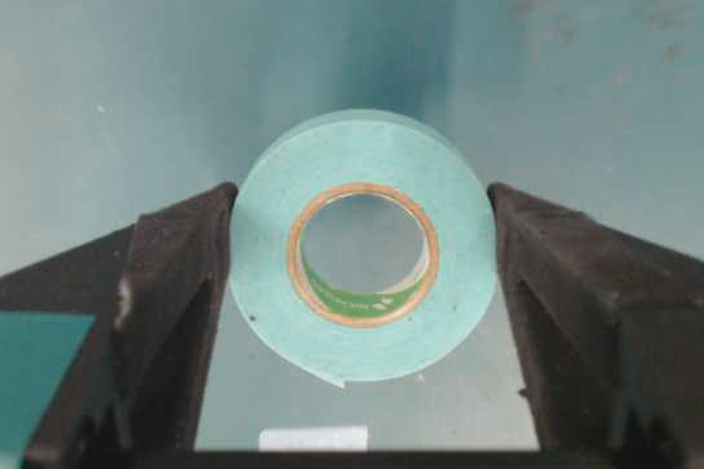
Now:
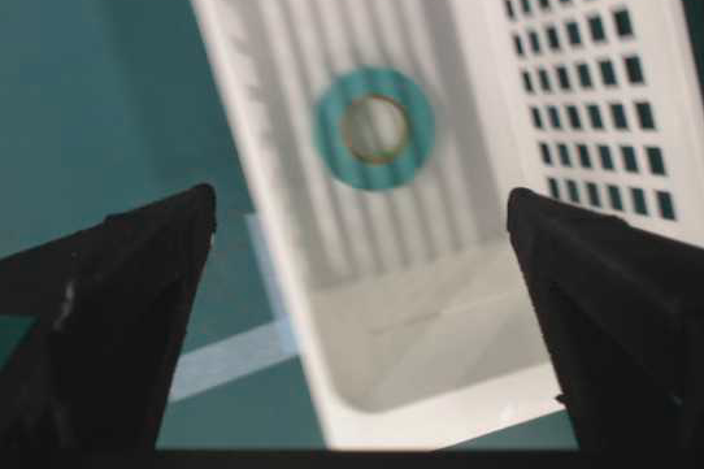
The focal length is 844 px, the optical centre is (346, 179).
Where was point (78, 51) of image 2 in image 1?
out of view
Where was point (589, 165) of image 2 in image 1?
out of view
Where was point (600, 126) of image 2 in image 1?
out of view
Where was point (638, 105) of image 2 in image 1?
out of view
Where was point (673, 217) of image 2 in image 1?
out of view
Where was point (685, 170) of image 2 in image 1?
out of view
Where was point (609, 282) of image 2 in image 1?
on the gripper
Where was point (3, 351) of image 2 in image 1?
on the gripper
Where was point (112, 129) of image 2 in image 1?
out of view
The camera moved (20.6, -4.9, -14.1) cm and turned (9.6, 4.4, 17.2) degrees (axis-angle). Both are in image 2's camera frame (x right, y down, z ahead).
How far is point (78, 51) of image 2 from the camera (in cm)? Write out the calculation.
Match in image 1: out of view, so can't triangulate
Depth ≈ 35.2 cm
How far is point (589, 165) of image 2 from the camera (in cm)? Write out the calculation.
Match in image 1: out of view, so can't triangulate
Depth ≈ 34.0 cm
